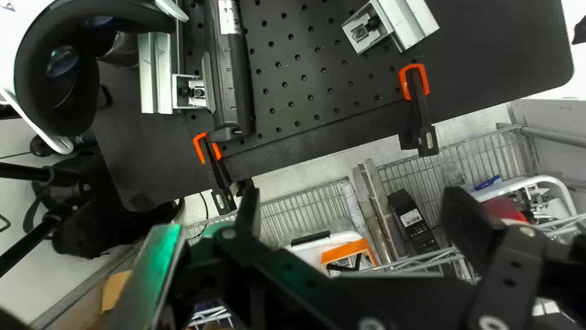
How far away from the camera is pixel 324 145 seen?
0.435m

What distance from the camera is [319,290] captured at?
8.2cm

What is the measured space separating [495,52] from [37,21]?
17.89 inches

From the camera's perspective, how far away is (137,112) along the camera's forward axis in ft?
1.517

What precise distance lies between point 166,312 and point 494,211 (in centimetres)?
98.2

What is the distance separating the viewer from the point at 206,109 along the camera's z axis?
0.438 m

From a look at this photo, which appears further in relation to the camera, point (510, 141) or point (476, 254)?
point (510, 141)

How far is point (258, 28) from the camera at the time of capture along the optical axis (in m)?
0.412

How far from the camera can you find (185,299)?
0.364ft

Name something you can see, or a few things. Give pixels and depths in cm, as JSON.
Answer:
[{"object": "perforated black tabletop", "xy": [334, 87], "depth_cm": 41.2}, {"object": "headset", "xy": [62, 64], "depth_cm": 33.7}]

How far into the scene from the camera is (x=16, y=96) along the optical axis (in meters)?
0.304

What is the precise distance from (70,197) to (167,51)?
22.1 centimetres

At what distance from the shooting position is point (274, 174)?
4.140ft

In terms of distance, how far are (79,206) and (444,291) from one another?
1.505 ft

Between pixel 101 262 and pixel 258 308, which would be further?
pixel 101 262

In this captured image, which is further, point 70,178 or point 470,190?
point 470,190

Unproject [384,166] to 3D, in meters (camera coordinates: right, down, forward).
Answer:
(0.294, 0.004, 1.072)

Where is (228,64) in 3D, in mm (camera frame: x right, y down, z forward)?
(-76, -118, 396)
